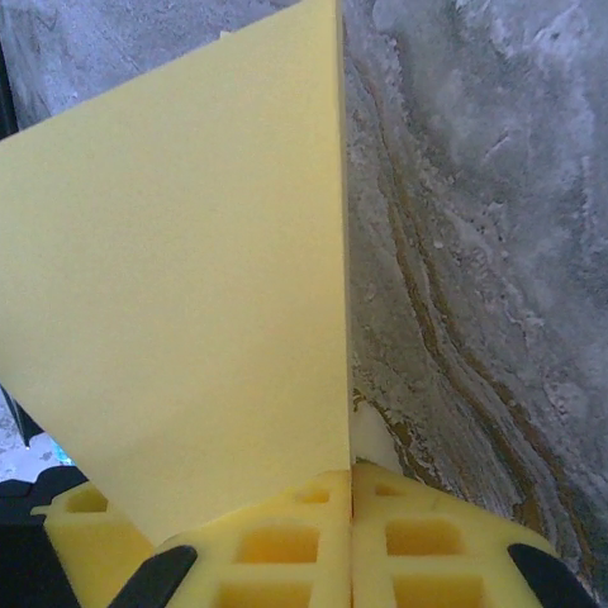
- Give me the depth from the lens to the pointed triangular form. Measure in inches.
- 2.7 inches
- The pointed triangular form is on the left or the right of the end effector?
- left
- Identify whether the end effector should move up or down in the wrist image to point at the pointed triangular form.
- up
